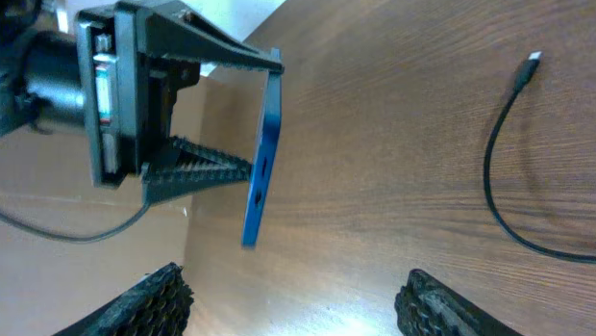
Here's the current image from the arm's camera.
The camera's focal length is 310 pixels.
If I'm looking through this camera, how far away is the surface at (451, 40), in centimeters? 30.0 cm
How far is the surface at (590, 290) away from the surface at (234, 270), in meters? 0.531 m
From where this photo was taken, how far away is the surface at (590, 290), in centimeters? 19.3 cm
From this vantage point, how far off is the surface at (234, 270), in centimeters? 60.9 cm
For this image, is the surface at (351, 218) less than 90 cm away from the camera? Yes
